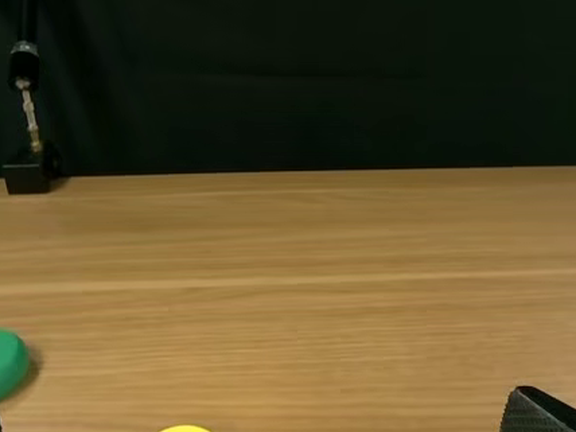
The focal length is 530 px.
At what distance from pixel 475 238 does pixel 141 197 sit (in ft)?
1.123

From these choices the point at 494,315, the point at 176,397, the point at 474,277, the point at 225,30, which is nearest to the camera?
the point at 176,397

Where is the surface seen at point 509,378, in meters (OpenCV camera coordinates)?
(0.139, 0.103, 0.338)

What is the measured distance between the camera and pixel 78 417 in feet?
0.962

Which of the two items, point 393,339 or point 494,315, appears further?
point 494,315

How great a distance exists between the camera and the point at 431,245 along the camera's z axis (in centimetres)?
48.6

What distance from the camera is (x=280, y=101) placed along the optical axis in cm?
71.4

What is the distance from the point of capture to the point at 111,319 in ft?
1.227

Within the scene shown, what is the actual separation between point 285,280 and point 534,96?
1.637ft

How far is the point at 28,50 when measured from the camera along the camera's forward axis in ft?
1.845

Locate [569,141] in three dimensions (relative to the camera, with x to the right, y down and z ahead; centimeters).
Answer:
(39.3, -10.3, 76.2)

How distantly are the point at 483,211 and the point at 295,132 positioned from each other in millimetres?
287

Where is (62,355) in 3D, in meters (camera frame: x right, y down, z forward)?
(-0.151, 0.094, 0.338)

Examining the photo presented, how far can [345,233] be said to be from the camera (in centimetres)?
50.3

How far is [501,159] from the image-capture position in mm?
767

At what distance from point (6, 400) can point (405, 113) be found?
1.964 ft

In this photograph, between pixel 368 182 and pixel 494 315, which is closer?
pixel 494 315

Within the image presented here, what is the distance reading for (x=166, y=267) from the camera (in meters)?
0.439

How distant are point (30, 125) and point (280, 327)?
1.302 ft

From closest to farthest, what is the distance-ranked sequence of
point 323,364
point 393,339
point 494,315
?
point 323,364
point 393,339
point 494,315

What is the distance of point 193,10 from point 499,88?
1.370 feet

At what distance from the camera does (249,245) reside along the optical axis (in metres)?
0.476
